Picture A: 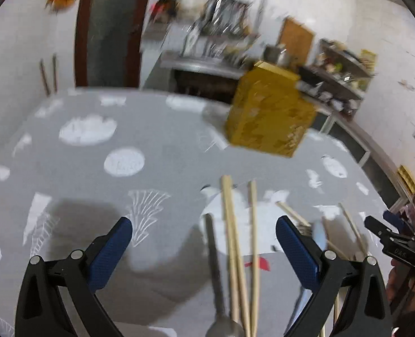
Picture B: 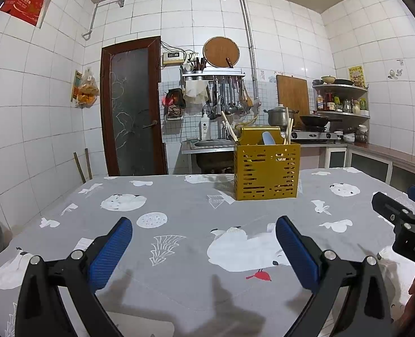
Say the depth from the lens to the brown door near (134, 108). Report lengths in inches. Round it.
60 inches

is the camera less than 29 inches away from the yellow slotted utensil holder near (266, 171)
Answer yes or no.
yes

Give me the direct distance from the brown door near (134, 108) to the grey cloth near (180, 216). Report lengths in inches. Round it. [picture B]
60 inches

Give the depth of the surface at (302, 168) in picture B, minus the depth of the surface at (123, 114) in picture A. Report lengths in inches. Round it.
39 inches

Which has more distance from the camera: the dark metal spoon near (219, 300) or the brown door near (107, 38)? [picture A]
the brown door

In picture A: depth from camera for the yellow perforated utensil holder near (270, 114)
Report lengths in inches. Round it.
11 inches

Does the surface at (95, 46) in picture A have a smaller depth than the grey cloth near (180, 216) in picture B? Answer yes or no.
no

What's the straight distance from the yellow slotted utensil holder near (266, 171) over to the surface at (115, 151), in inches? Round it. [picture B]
64 inches

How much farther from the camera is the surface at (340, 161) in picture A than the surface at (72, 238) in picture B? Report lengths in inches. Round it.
8 inches

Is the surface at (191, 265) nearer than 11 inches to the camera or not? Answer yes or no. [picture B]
yes

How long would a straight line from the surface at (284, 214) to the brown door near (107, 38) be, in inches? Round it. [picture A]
66 inches

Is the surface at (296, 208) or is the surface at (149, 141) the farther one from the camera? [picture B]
the surface at (149, 141)

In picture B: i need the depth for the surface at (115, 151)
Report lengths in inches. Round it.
63 inches

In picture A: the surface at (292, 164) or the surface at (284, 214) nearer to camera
the surface at (284, 214)

